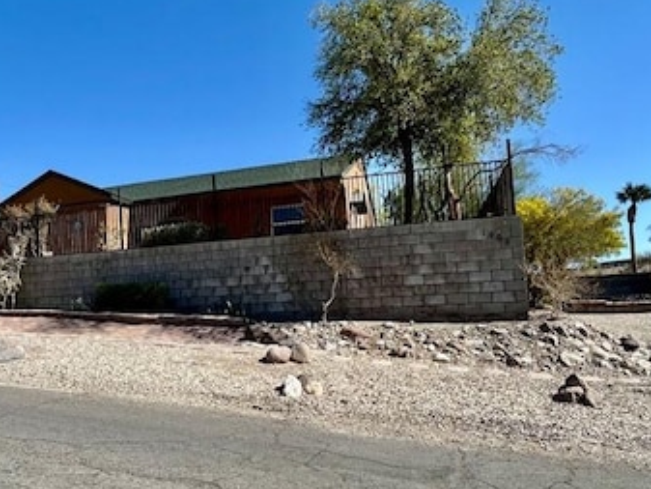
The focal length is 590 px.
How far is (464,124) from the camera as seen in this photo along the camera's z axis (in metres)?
15.6

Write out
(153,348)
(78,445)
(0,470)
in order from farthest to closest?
(153,348)
(78,445)
(0,470)

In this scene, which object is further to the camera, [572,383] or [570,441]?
[572,383]

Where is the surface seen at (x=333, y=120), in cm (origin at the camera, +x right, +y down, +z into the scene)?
(14, -328, 1609)

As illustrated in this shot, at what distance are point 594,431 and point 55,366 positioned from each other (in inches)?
297

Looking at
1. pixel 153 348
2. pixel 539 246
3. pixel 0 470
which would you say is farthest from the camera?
pixel 539 246

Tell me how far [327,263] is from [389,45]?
18.9ft

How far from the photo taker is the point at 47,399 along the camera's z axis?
22.3ft

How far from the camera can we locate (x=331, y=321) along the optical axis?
500 inches

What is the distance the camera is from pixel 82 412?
6184mm

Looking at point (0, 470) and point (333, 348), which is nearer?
point (0, 470)

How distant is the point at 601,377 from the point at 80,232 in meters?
13.8

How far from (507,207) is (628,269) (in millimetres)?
40295

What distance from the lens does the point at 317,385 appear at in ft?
25.7

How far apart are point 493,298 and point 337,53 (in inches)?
290

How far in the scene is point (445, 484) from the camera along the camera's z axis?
4364 millimetres

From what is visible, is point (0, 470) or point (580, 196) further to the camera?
point (580, 196)

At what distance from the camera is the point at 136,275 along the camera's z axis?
50.2 feet

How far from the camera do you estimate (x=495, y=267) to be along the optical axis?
12596mm

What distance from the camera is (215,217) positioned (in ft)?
53.2

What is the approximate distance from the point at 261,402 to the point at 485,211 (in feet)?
28.0

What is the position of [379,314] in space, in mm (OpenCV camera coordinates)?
(1166, 1596, 13264)

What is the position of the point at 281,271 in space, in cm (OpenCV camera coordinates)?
(-111, 67, 1396)
